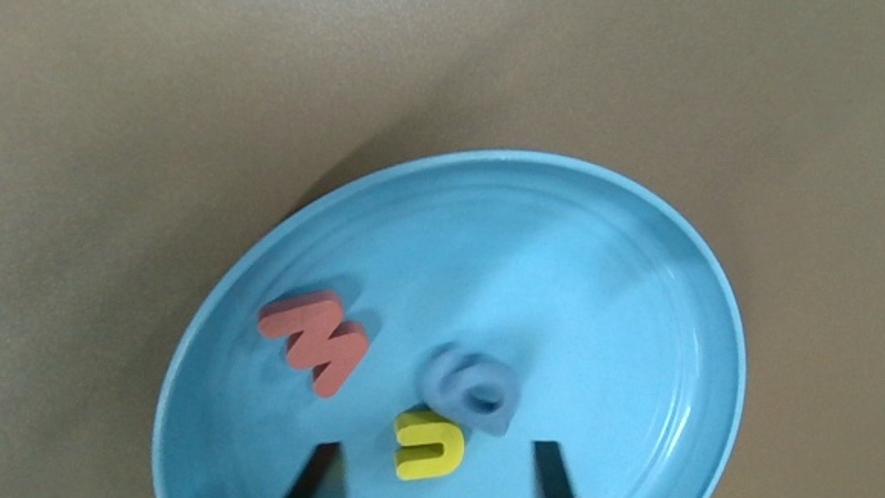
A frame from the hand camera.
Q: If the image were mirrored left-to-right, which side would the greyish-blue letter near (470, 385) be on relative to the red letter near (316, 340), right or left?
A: left
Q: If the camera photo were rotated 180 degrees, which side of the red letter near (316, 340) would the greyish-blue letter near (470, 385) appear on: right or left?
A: left
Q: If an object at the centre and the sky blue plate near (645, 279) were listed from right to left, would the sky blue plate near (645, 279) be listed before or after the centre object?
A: before
